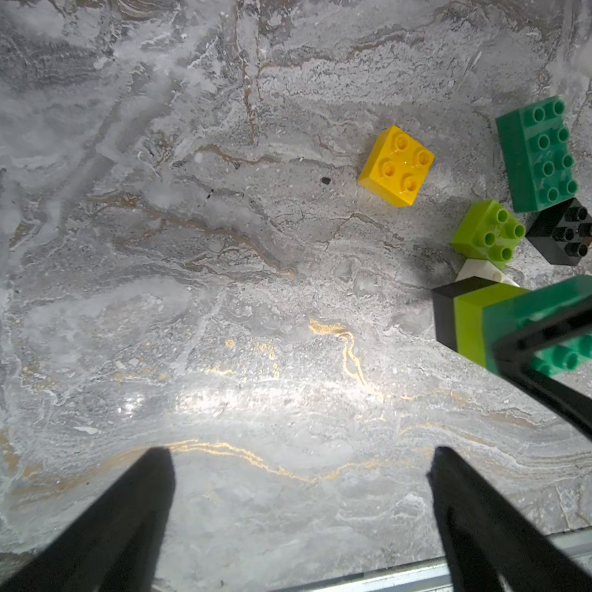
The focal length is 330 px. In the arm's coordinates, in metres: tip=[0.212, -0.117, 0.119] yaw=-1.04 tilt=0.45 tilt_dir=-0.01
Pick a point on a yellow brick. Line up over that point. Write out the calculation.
Yellow brick: at (396, 169)
Spot straight below the gripper: (258, 355)
Offset right in the image ≈ 0.077 m
Offset up in the image ≈ 0.103 m
Image right, in the arm's axes = (cos(yaw), sin(yaw)) = (cos(-1.04), sin(-1.04)) = (0.506, -0.862)
Image up, in the arm's axes = (-sin(yaw), cos(yaw)) = (0.862, 0.506)
Move = offset right · image right + offset up · image up = 0.077 · (0.506, -0.862) + 0.103 · (0.862, 0.506) = (0.128, -0.014) m
Goal = tip + move = (0.212, -0.117) + (0.128, -0.014) = (0.340, -0.131) m
Distance to move = √(0.128² + (-0.014)²) = 0.129 m
Lined up to begin with (within 0.02 m)? 0.129 ≥ 0.02, so no
